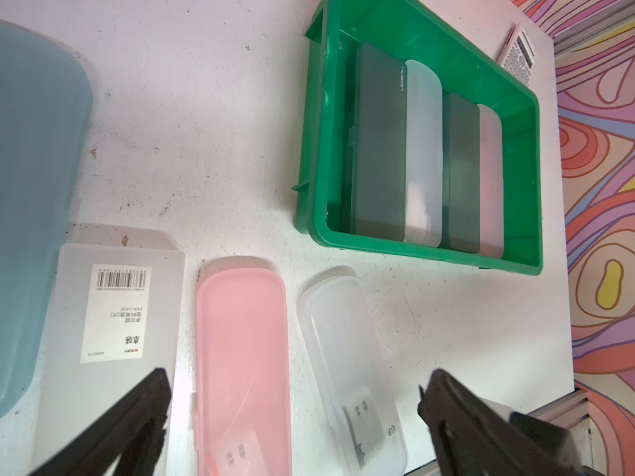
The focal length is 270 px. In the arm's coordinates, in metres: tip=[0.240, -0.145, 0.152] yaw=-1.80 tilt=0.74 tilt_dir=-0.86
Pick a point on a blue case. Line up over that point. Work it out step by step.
Blue case: pixel (2, 91)
Going straight down, the gripper lands at: (218, 320)
Gap right in the image ≈ -0.130 m
Gap up in the image ≈ 0.134 m
Image right, in the arm's axes = (cos(yaw), sin(yaw)) = (cos(-1.80), sin(-1.80)) = (-0.227, -0.974)
Image up, in the arm's axes = (-sin(yaw), cos(yaw)) = (0.974, -0.227)
Move = gap right × image right + gap up × image up = -0.130 × (-0.227, -0.974) + 0.134 × (0.974, -0.227) = (0.160, 0.096) m
Target = tip + move = (0.240, -0.145) + (0.160, 0.096) = (0.400, -0.049) m
Distance to move = √(0.160² + 0.096²) = 0.187 m
Lined up before the move (within 0.02 m)? 0.187 ≥ 0.02, so no
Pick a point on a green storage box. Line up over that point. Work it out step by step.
Green storage box: pixel (397, 25)
Going straight down, the gripper lands at: (218, 320)
Gap right in the image ≈ 0.173 m
Gap up in the image ≈ 0.282 m
Image right, in the arm's axes = (cos(yaw), sin(yaw)) = (cos(-1.80), sin(-1.80)) = (-0.227, -0.974)
Image up, in the arm's axes = (-sin(yaw), cos(yaw)) = (0.974, -0.227)
Move = gap right × image right + gap up × image up = 0.173 × (-0.227, -0.974) + 0.282 × (0.974, -0.227) = (0.235, -0.233) m
Target = tip + move = (0.240, -0.145) + (0.235, -0.233) = (0.475, -0.378) m
Distance to move = √(0.235² + (-0.233)²) = 0.331 m
Lined up before the move (within 0.02 m)? 0.331 ≥ 0.02, so no
